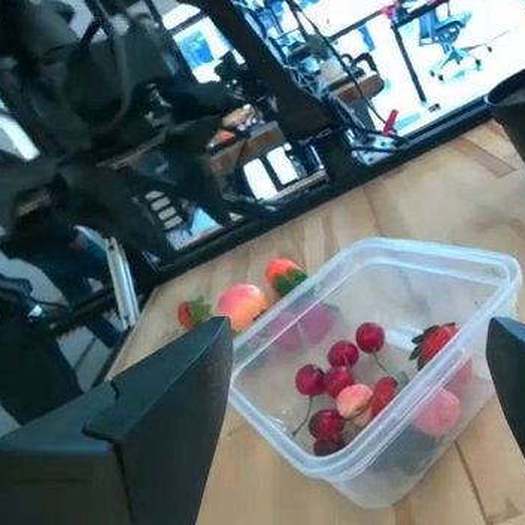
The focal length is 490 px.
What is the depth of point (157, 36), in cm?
31.9
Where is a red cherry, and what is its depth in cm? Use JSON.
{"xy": [370, 336], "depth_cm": 37.5}
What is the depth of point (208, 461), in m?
0.088
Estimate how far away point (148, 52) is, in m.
0.318
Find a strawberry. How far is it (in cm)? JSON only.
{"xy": [191, 309], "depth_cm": 59.4}
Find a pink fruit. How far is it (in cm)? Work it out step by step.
Position in the image: (437, 419)
Edges: (425, 433), (456, 397)
Span in the image = sqrt((456 - 425)**2 + (433 - 397)**2) = 48 px
True span ~ 2.6 cm
Distance = focal length * true span / span in the image = 490 * 2.6 / 48 = 26.5 cm
